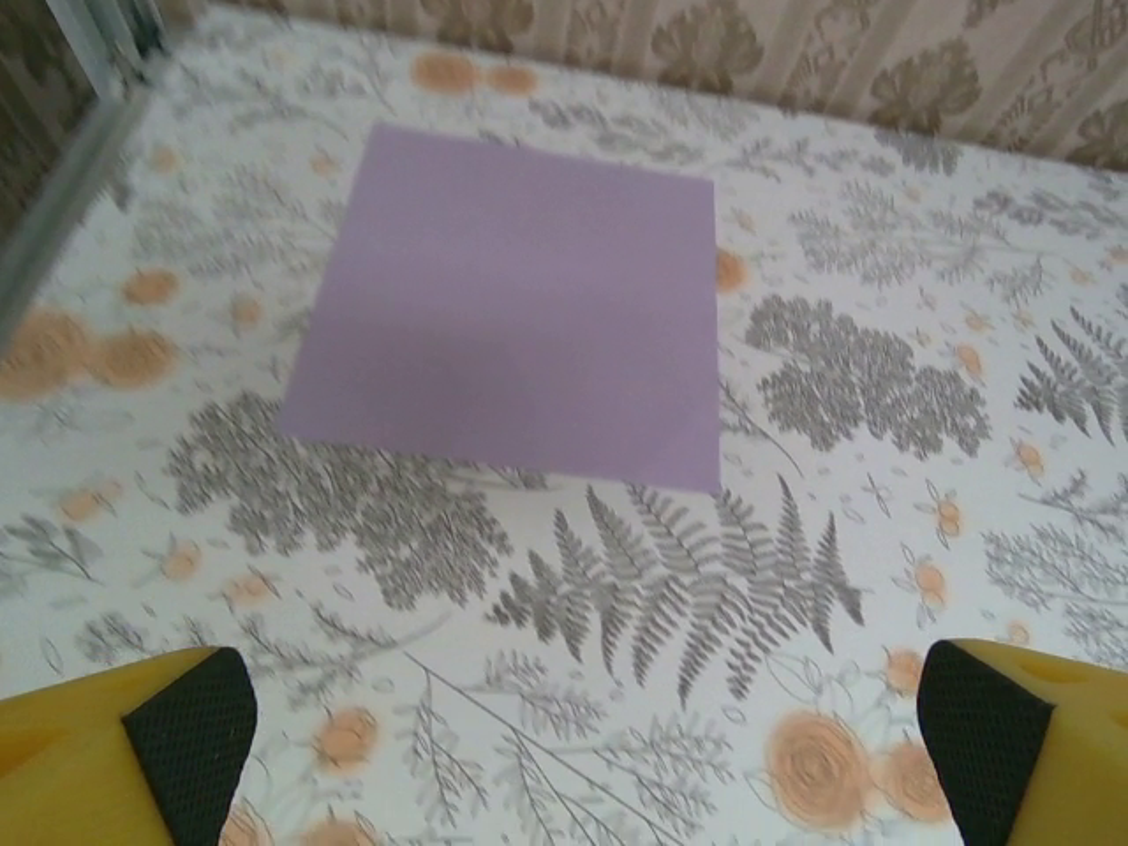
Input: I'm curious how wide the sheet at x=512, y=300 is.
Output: About 0.195 m, judging by the image.
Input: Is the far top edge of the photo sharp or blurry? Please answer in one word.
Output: Blurry
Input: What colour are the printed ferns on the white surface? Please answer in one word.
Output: Grey
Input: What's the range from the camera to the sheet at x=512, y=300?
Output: It's about 0.341 m away.
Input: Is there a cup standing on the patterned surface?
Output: No, there is not.
